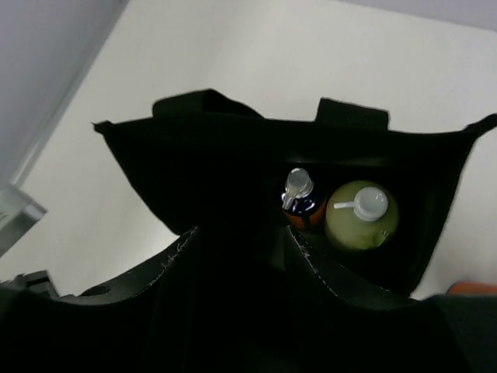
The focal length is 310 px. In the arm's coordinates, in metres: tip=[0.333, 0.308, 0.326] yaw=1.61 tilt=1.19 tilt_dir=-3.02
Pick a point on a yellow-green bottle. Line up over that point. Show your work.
Yellow-green bottle: pixel (361, 217)
Going straight down, the gripper lands at: (287, 266)
Gap right in the picture ≈ 0.082 m
Gap up in the picture ≈ 0.035 m
Picture right, in the arm's axes = (cos(yaw), sin(yaw)) = (cos(1.61), sin(1.61)) = (-0.039, 0.999)
Picture up, in the arm's axes = (-sin(yaw), cos(yaw)) = (-0.999, -0.039)
Move = gap right × picture right + gap up × picture up = 0.082 × (-0.039, 0.999) + 0.035 × (-0.999, -0.039) = (-0.038, 0.081) m
Target = tip + move = (0.333, 0.308) + (-0.038, 0.081) = (0.295, 0.389) m
Length of the move = √((-0.038)² + 0.081²) = 0.089 m
Lined up already (within 0.02 m)? 0.089 ≥ 0.02, so no
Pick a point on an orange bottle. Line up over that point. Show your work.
Orange bottle: pixel (299, 203)
Going straight down, the gripper lands at: (287, 266)
Gap right in the picture ≈ 0.025 m
Gap up in the picture ≈ 0.053 m
Picture right, in the arm's axes = (cos(yaw), sin(yaw)) = (cos(1.61), sin(1.61)) = (-0.039, 0.999)
Picture up, in the arm's axes = (-sin(yaw), cos(yaw)) = (-0.999, -0.039)
Move = gap right × picture right + gap up × picture up = 0.025 × (-0.039, 0.999) + 0.053 × (-0.999, -0.039) = (-0.054, 0.023) m
Target = tip + move = (0.333, 0.308) + (-0.054, 0.023) = (0.279, 0.331) m
Length of the move = √((-0.054)² + 0.023²) = 0.059 m
Lined up already (within 0.02 m)? 0.059 ≥ 0.02, so no
